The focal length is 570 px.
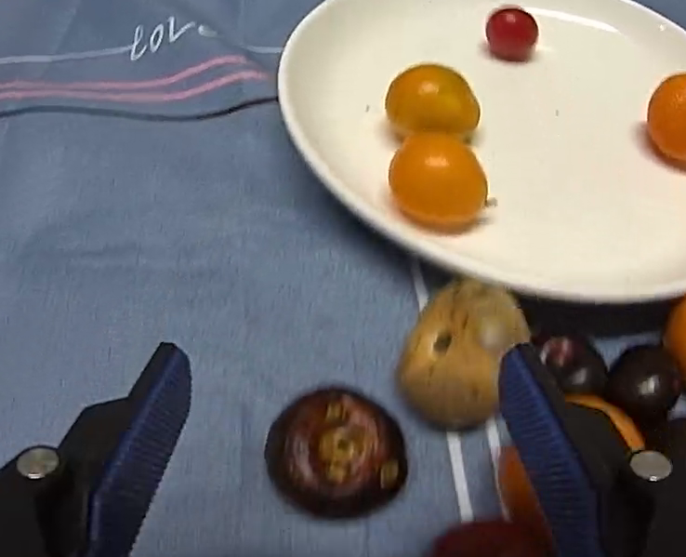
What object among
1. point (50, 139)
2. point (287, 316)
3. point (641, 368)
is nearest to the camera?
point (641, 368)

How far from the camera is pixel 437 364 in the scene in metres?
0.170

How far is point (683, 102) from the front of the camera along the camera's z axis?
22.8 centimetres

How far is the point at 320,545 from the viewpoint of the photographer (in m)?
0.160

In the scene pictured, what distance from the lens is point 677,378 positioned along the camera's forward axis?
0.168 metres

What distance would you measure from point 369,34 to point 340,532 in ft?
0.834

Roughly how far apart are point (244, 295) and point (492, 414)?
101 millimetres

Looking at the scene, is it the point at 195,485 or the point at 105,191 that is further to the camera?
the point at 105,191

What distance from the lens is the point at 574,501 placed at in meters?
0.079

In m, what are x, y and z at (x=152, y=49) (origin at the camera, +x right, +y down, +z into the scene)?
(-0.116, -0.136, 0.314)

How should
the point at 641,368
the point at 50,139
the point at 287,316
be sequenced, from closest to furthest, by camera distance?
the point at 641,368
the point at 287,316
the point at 50,139

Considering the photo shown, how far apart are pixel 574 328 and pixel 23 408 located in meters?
0.207

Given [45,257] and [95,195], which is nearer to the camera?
[45,257]

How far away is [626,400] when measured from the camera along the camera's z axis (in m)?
0.167

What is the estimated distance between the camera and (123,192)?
0.807ft

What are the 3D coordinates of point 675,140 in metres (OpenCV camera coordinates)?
(0.160, -0.061, 0.236)

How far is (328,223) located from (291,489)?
0.375ft

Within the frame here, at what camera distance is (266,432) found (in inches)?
7.20

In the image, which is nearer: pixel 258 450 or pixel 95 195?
pixel 258 450

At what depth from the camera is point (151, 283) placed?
218mm

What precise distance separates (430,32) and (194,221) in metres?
0.184

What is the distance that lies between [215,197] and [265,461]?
12.0 centimetres

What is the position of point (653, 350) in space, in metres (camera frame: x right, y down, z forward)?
(0.105, 0.027, 0.174)
